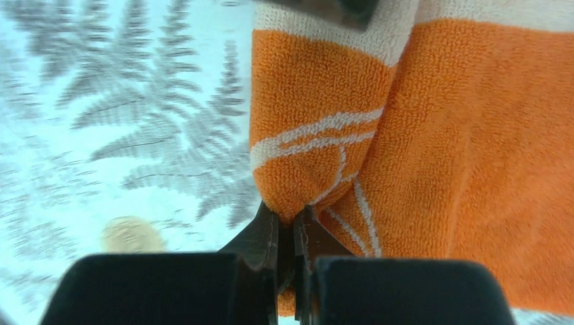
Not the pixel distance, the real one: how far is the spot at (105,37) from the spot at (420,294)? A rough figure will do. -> 168mm
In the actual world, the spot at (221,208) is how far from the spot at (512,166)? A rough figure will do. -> 147mm
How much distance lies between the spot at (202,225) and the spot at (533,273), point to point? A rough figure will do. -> 174mm
